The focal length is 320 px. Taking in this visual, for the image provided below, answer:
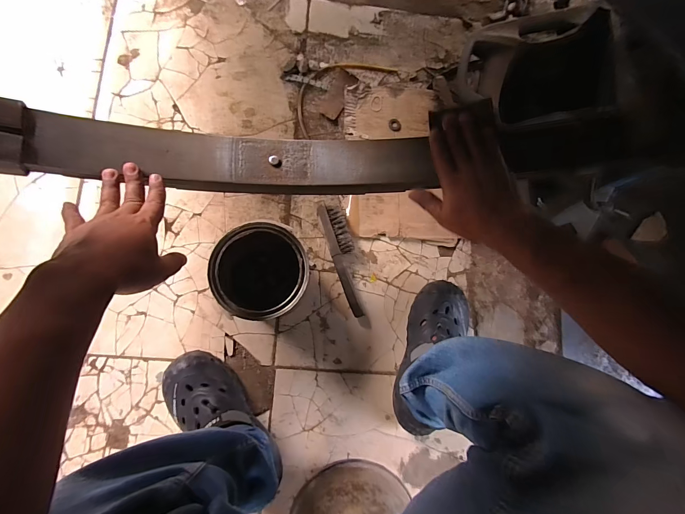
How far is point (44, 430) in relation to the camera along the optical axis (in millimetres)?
200

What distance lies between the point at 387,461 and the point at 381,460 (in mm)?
11

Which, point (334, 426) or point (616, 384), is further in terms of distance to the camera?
point (334, 426)

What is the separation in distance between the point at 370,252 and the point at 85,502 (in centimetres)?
53.8

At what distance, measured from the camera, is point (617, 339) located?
0.28 meters

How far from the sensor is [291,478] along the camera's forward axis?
58.6 centimetres

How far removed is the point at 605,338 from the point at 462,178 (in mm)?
214

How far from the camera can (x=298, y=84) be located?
696mm

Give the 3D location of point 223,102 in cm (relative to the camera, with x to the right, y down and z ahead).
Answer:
(-25.0, -32.3, 67.9)

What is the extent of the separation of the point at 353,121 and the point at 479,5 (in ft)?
1.41

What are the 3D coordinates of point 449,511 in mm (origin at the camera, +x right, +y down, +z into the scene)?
(111, 266, 338)

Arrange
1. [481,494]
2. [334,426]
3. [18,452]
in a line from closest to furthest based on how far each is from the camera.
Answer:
[18,452]
[481,494]
[334,426]

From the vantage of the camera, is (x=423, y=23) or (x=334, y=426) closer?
(x=334, y=426)

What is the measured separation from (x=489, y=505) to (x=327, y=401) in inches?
14.14

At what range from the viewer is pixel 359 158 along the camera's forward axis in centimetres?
42.7

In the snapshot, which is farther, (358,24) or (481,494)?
(358,24)

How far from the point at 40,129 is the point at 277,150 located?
0.804 feet

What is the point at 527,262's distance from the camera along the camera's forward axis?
0.33 metres

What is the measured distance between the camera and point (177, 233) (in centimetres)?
64.5

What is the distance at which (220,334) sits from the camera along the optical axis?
62.4 cm

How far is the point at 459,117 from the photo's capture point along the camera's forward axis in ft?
1.35

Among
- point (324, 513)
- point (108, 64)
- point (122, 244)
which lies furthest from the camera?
point (108, 64)

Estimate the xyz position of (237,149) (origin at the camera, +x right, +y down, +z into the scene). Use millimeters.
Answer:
(-132, -136, 409)
